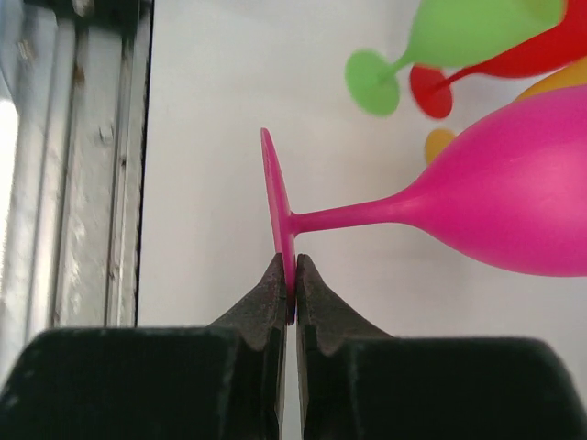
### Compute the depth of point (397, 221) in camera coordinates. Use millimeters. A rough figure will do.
144 mm

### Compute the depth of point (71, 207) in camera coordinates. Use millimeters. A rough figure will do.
236 mm

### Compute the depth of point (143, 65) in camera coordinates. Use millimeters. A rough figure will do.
273 mm

